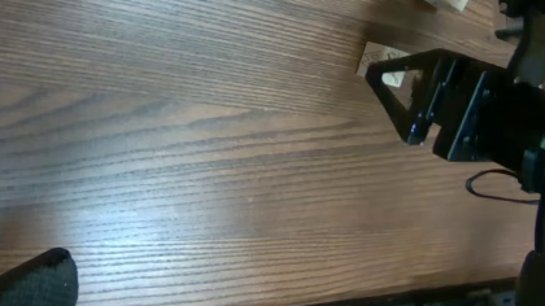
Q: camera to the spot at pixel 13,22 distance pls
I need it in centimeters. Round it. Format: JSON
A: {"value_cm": 26}
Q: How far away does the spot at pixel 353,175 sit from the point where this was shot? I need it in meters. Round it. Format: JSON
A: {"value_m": 0.41}
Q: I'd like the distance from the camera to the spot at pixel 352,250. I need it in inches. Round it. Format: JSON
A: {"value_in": 18}
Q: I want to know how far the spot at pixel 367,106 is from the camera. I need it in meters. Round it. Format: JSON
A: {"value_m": 0.39}
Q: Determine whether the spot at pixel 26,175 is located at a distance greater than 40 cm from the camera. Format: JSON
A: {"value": false}
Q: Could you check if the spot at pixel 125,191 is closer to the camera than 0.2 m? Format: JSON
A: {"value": false}
